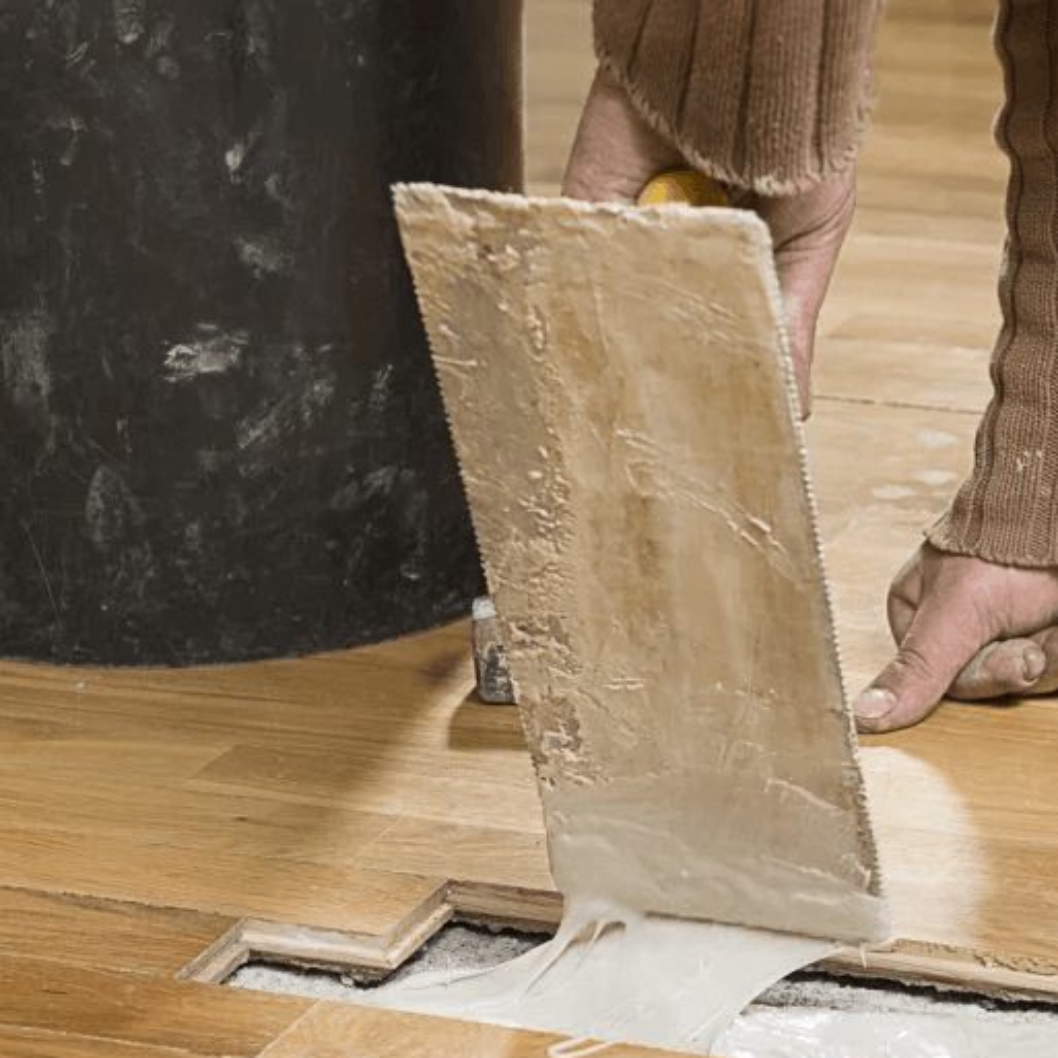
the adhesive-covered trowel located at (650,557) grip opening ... 0.12 metres
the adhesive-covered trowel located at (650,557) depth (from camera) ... 1.42 metres
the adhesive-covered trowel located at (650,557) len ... 0.27 metres
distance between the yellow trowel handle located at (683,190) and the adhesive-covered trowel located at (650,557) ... 0.25 metres
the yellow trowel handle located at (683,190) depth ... 1.61 metres
